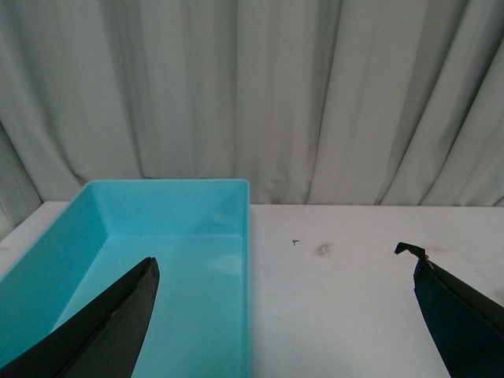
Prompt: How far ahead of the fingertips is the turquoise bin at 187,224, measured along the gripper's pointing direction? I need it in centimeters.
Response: Around 34.0cm

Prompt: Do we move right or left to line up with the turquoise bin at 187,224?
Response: Left

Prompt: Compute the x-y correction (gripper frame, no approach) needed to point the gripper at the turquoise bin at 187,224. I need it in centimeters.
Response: Left by 11.2cm, down by 22.8cm

